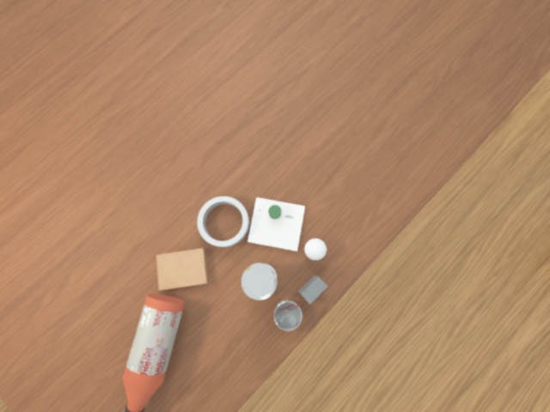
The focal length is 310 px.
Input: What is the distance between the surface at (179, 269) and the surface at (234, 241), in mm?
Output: 113 mm
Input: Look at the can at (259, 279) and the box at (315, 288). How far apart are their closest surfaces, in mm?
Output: 44 mm
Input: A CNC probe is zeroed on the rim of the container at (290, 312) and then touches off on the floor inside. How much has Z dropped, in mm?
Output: 20 mm
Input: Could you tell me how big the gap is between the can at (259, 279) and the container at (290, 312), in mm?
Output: 28 mm
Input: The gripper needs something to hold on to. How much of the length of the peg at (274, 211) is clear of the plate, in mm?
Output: 18 mm
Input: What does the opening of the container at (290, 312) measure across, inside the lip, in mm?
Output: 46 mm
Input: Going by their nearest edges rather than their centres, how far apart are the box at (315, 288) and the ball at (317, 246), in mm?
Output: 28 mm
